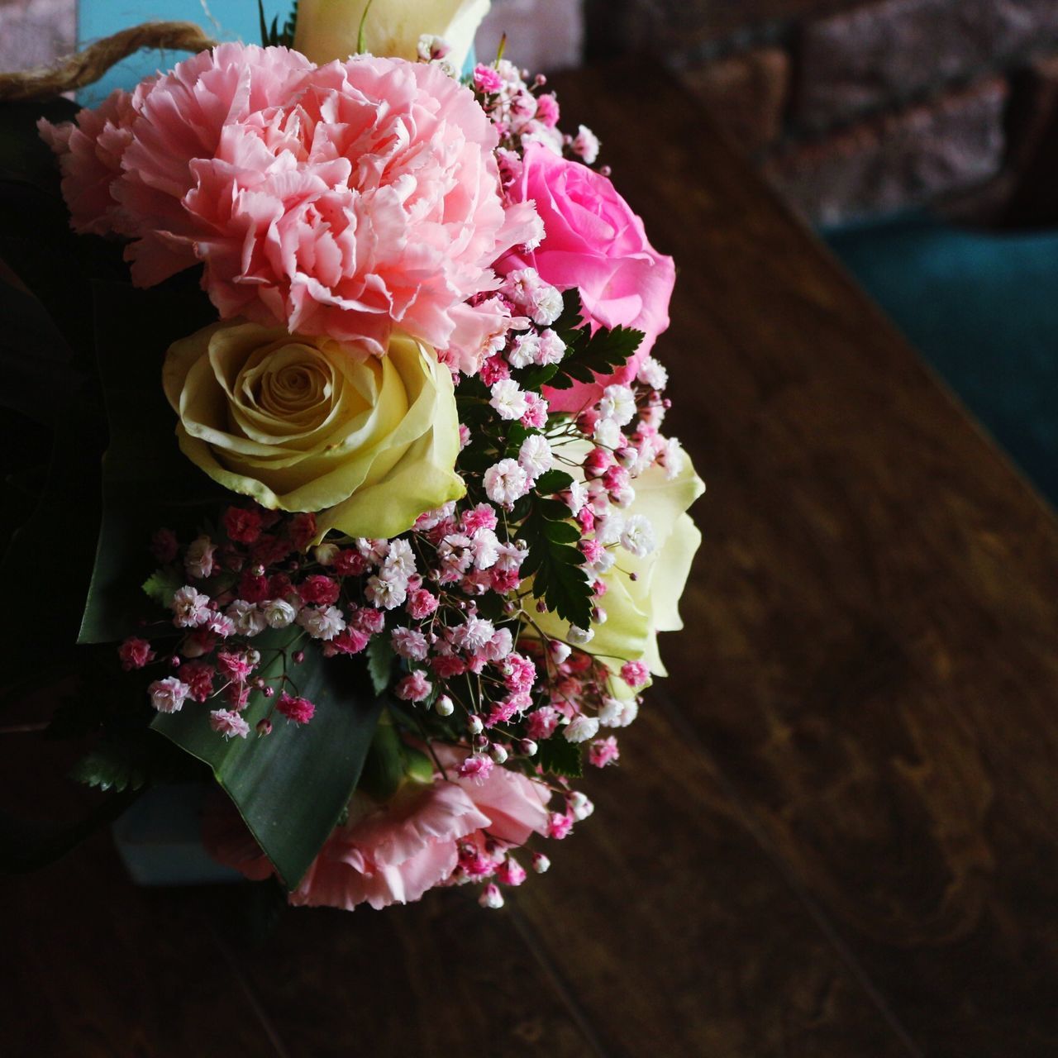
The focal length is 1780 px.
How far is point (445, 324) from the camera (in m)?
0.320
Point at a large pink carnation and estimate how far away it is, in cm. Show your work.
Pixel: (307, 192)
Opposite edges: (45, 132), (536, 238)
Size in the image = √((536 - 45)² + (238 - 132)²) = 502 px
Actual size ≈ 9.2 cm
Depth = focal length · actual size / size in the image = 1780 · 9.2 / 502 = 32.6 cm
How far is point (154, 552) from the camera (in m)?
0.340
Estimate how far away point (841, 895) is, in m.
0.471
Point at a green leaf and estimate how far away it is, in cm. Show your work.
Pixel: (291, 755)
Opposite edges: (265, 854), (318, 649)
Size in the image = √((318 - 265)² + (854 - 649)²) = 212 px
Actual size ≈ 4.4 cm
Depth = focal length · actual size / size in the image = 1780 · 4.4 / 212 = 36.9 cm
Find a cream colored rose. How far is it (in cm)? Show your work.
Pixel: (317, 424)
Opposite edges: (163, 378), (453, 464)
Size in the image = √((453 - 163)² + (464 - 378)²) = 302 px
Actual size ≈ 5.5 cm
Depth = focal length · actual size / size in the image = 1780 · 5.5 / 302 = 32.4 cm
